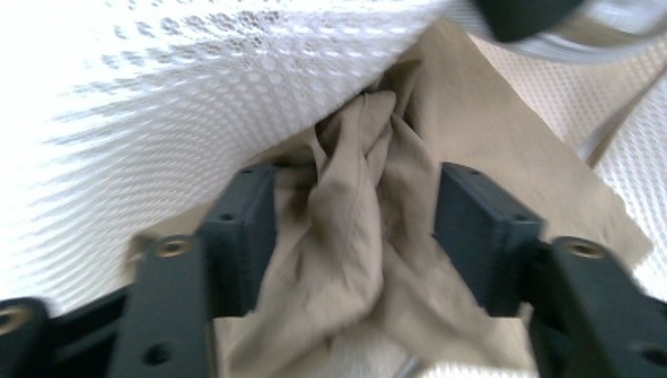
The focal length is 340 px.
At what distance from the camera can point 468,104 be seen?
196 mm

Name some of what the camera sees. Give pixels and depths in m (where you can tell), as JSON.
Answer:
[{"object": "tan cloth", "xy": [472, 117], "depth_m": 0.193}, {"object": "raised mesh", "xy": [158, 95]}]

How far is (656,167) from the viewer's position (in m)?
0.174

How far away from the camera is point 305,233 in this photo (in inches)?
5.63

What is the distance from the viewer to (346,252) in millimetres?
131

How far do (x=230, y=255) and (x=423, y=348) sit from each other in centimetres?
10.7

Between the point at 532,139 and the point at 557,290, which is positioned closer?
the point at 557,290

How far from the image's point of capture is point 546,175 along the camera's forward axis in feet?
0.595

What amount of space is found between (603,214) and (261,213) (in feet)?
0.588

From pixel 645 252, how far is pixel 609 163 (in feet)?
0.158

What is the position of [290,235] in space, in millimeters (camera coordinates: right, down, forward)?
(-17, 20, 143)

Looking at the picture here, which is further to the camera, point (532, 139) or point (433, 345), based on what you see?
point (532, 139)

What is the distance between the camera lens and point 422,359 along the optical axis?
144 millimetres

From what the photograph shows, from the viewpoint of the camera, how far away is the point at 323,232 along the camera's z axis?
137 mm

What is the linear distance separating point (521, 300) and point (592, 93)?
0.603 ft

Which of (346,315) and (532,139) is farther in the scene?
(532,139)

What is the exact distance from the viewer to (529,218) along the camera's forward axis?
0.072 m

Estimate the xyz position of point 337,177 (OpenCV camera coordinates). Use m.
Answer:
(0.002, -0.004, 0.135)
